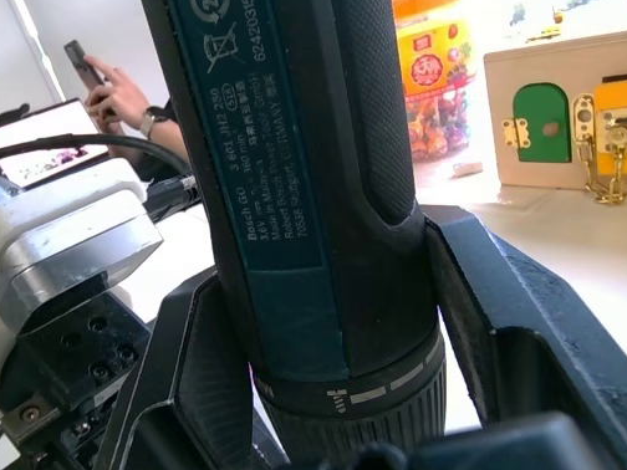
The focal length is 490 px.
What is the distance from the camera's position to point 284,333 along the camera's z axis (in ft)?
0.258

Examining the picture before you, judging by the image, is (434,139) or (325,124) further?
(434,139)

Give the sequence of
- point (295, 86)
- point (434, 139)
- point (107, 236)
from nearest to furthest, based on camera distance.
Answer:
point (295, 86) → point (107, 236) → point (434, 139)

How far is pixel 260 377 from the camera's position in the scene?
86 mm

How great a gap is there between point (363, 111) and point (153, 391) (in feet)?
0.154

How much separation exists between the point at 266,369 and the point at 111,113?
92.7 centimetres

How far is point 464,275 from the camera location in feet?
0.220

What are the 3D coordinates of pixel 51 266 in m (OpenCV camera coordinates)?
(-0.067, 0.008, 0.119)

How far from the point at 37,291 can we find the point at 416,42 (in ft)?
1.672

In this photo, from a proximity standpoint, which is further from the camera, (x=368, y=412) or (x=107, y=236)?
(x=107, y=236)

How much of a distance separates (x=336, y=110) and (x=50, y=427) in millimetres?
152

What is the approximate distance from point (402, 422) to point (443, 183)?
0.477 meters

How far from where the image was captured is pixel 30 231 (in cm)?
11.9

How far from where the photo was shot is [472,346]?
65mm

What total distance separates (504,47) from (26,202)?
0.414 metres

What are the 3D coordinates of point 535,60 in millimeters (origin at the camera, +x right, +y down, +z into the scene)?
(182, -144, 409)

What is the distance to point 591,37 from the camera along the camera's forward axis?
1.227 ft

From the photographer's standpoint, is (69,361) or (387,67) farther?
(69,361)

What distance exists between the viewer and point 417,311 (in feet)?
0.264

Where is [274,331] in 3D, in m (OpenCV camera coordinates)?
(-0.006, 0.016, 0.079)

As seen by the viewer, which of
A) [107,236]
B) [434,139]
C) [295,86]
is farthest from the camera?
[434,139]

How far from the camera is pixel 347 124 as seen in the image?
0.067 metres

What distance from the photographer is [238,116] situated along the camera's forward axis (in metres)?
0.066
